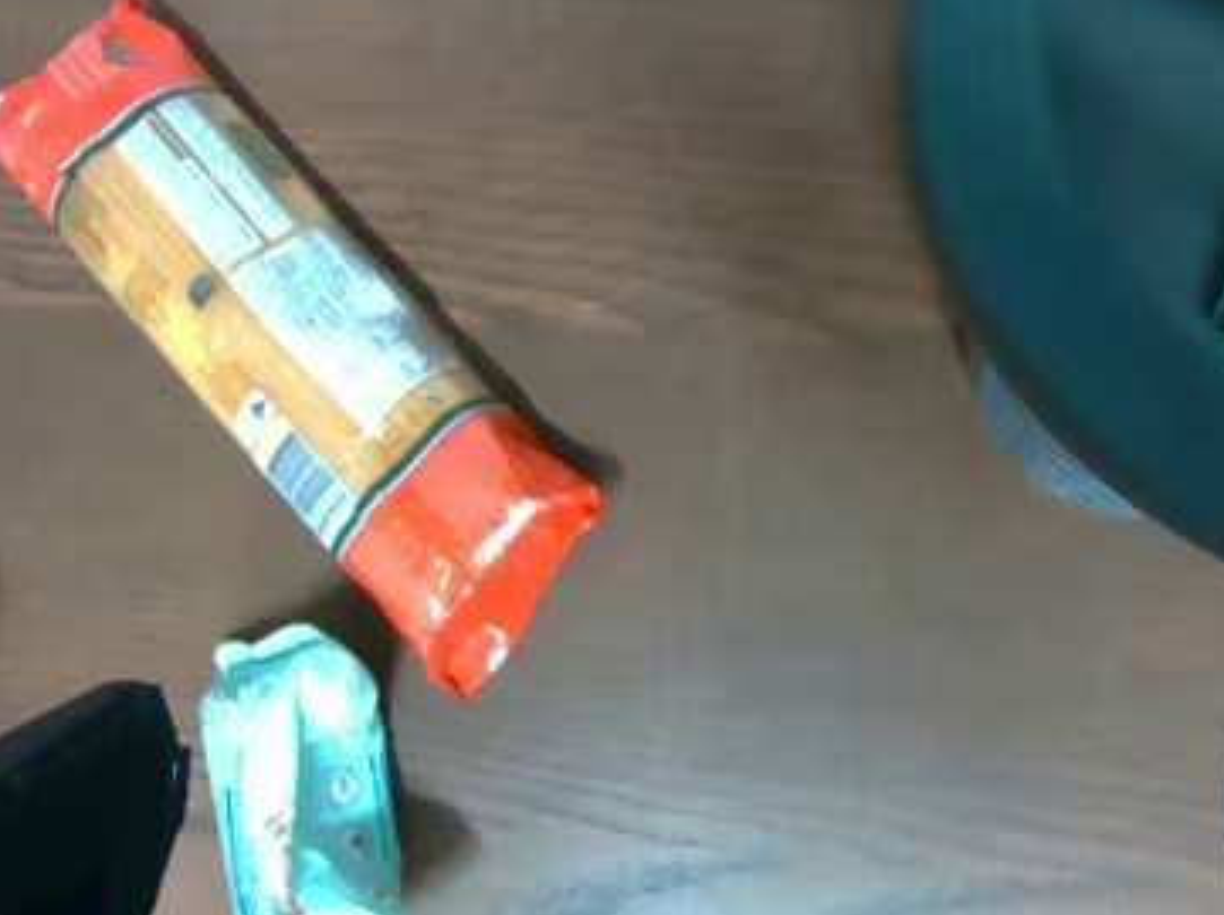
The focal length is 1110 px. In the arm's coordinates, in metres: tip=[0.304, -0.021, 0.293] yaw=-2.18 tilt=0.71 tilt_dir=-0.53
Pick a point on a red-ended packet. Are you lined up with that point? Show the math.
Red-ended packet: pixel (422, 482)
Spot straight below the gripper: (757, 672)
Offset right in the image: about -0.112 m
Offset up in the image: about 0.062 m
Image right, in the arm's axes = (cos(yaw), sin(yaw)) = (cos(-2.18), sin(-2.18)) = (-0.572, -0.820)
Image up, in the arm's axes = (-sin(yaw), cos(yaw)) = (0.820, -0.572)
Move = offset right * image right + offset up * image up = -0.112 * (-0.572, -0.820) + 0.062 * (0.820, -0.572) = (0.115, 0.056) m
Goal = tip + move = (0.304, -0.021) + (0.115, 0.056) = (0.419, 0.035) m
Distance to move = sqrt(0.115^2 + 0.056^2) = 0.128 m
Lined up (within 0.02 m)? 0.128 >= 0.02, so no
